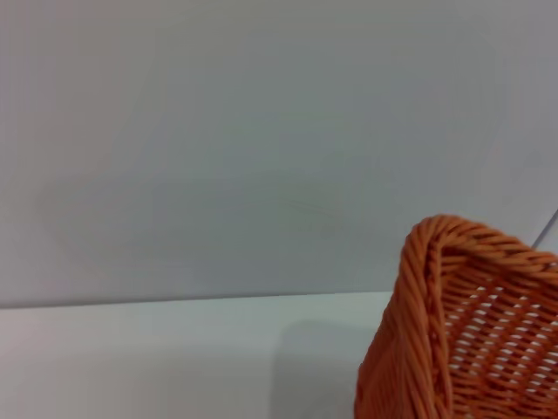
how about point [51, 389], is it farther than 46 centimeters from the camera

no

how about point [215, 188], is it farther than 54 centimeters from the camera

no

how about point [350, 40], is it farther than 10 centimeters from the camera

yes

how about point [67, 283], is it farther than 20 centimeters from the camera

yes

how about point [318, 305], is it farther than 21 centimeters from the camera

yes

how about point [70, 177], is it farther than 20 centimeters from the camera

yes

